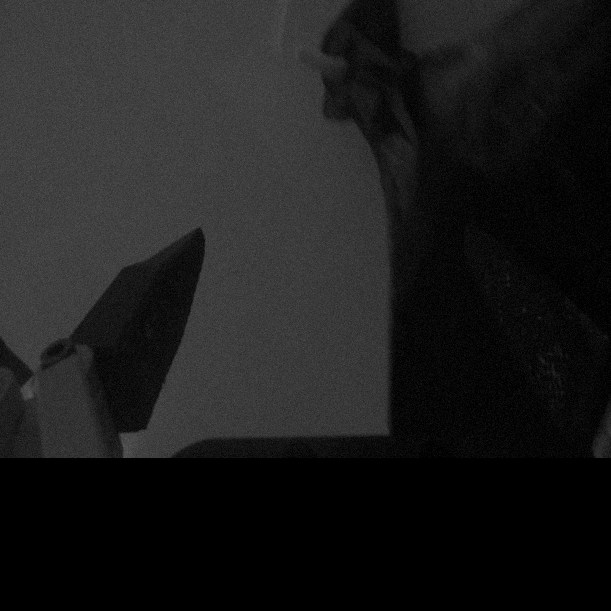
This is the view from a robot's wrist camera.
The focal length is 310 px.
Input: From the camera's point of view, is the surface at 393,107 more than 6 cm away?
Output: Yes.
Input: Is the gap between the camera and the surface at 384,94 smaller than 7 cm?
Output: No.
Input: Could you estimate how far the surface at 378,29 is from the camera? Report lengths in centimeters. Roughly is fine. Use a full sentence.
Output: The depth of the surface at 378,29 is 14 cm.
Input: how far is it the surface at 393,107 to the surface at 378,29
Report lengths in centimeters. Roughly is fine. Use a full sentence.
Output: The distance of the surface at 393,107 from the surface at 378,29 is about 3 cm.
